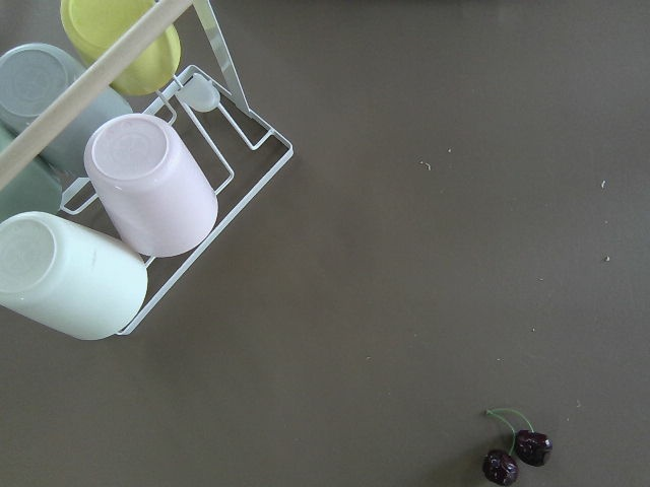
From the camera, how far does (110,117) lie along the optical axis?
0.332 metres

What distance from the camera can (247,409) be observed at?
403 millimetres

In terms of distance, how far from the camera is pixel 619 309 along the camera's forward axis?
1.381 ft

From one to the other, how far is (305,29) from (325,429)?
37.9 centimetres

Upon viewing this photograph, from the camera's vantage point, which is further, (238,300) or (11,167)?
(238,300)

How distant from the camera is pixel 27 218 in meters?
0.271

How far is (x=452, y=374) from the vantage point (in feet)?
1.343

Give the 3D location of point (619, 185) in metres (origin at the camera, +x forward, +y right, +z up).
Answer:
(0.443, 0.276, 0.057)

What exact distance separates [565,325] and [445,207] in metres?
0.148

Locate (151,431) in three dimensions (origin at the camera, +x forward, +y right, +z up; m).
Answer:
(0.399, -0.147, -0.157)

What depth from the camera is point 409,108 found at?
456 millimetres

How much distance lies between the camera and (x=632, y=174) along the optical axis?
1.460 ft

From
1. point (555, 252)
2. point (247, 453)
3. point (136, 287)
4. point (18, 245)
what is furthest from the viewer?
point (555, 252)

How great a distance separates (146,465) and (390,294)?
9.91 inches

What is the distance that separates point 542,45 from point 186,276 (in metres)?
0.413

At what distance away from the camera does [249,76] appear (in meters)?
0.462

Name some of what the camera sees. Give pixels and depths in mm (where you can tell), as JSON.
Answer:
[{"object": "cup rack", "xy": [223, 222]}, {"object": "cherries", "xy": [533, 447], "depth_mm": 378}]

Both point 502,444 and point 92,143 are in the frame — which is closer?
point 92,143
